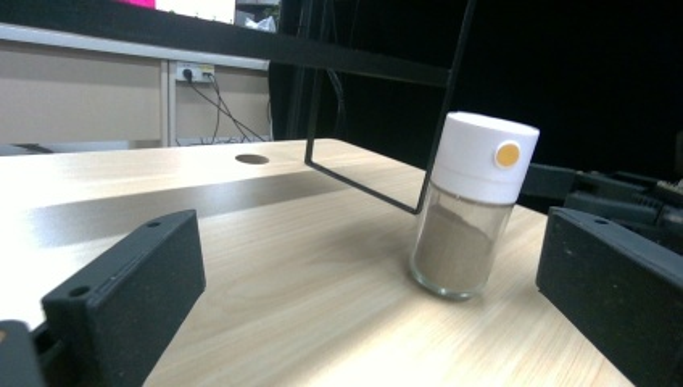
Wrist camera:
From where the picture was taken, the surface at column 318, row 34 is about 145 cm away.
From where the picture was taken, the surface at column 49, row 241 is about 26 cm away.
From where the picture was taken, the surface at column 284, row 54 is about 22 cm away.
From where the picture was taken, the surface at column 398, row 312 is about 24 cm away.
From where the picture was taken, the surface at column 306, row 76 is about 159 cm away.
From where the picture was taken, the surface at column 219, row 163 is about 48 cm away.
